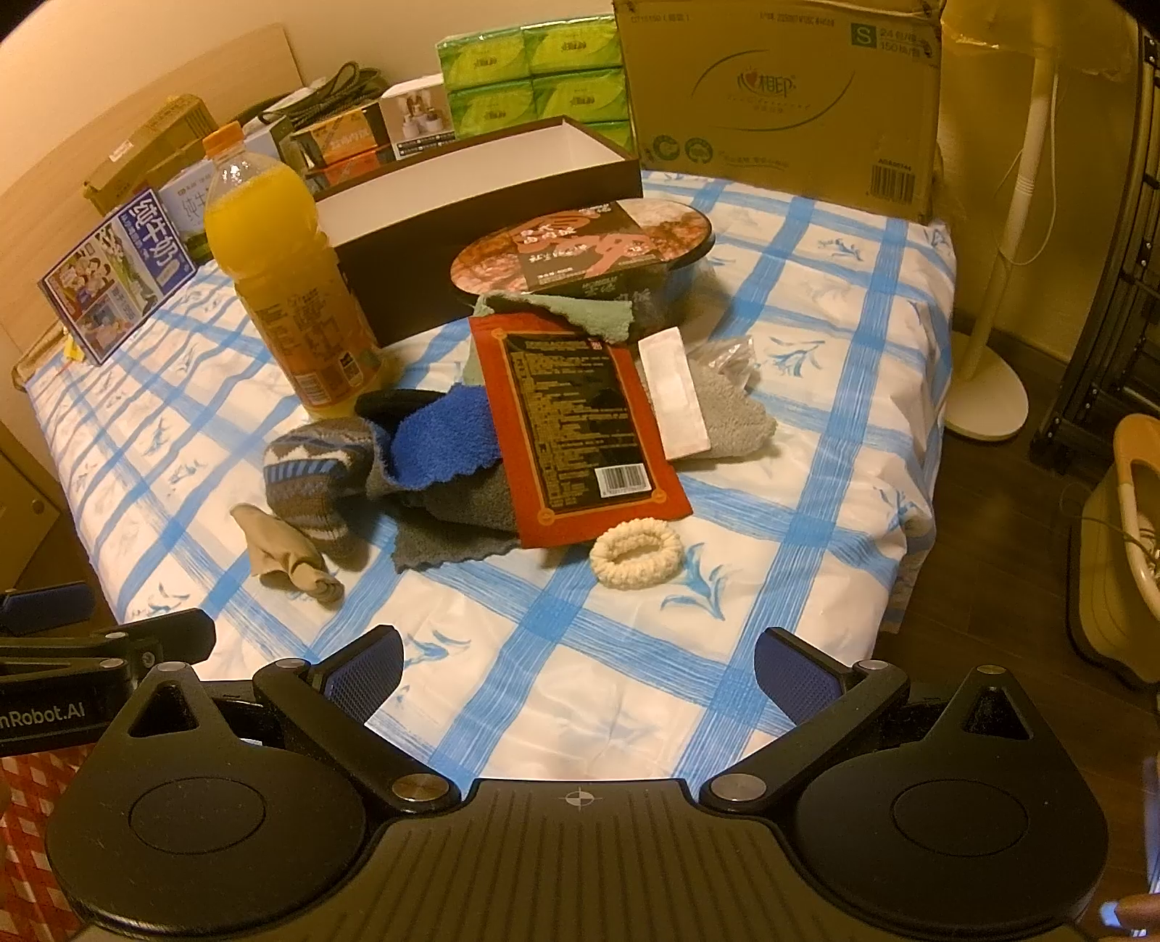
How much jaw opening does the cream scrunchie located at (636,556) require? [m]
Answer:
0.054 metres.
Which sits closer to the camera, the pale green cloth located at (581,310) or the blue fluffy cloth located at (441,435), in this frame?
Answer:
The blue fluffy cloth.
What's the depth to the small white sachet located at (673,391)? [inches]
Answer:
13.8 inches.
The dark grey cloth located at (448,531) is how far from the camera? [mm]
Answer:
346 millimetres.
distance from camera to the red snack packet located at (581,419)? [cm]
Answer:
33.5 centimetres.
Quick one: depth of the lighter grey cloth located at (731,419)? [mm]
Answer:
340 millimetres.
